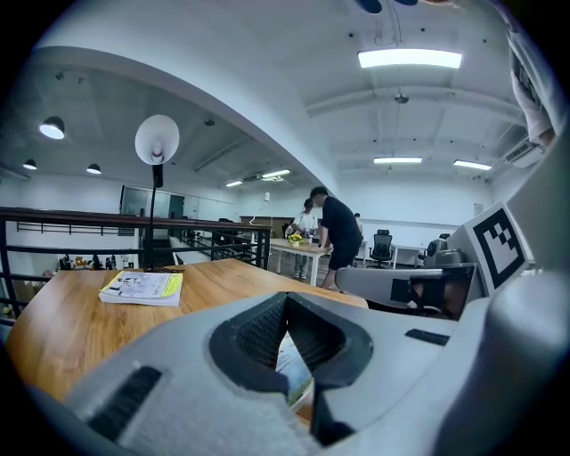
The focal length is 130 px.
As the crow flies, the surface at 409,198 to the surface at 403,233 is 1.15m.
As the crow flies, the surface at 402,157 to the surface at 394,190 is 1.46m.
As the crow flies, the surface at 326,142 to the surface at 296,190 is 2.67m.
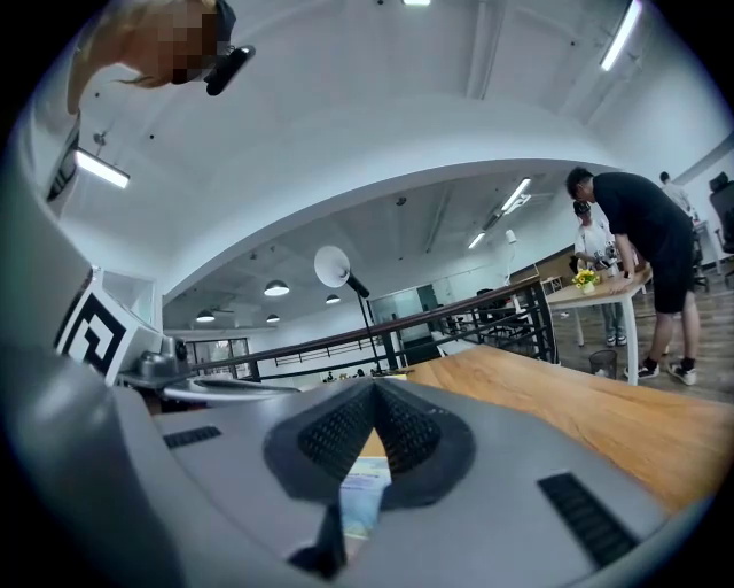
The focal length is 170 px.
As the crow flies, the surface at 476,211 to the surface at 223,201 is 5.81m.
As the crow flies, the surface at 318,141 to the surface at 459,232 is 5.25m.
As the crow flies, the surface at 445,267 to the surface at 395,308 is 2.46m.
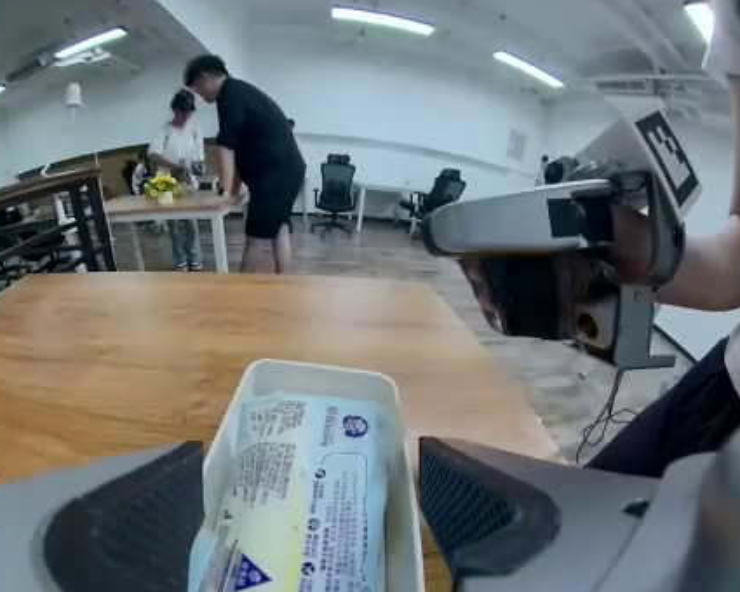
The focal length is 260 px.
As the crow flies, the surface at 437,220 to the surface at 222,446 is 0.19m.
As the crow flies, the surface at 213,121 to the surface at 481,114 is 4.66m.
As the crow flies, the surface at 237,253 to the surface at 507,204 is 3.00m.
